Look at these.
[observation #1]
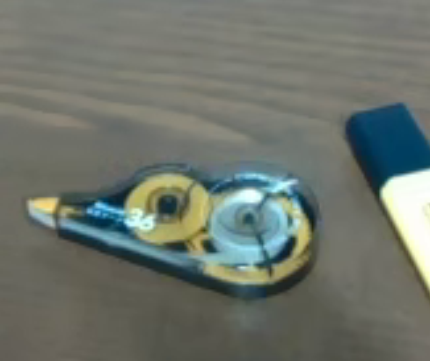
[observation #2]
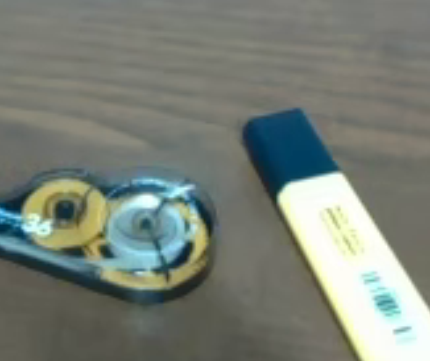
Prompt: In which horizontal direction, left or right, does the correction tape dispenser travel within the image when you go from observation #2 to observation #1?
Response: right

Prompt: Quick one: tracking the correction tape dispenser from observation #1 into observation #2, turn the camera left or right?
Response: left

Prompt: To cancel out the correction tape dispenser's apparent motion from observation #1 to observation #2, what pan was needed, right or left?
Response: left

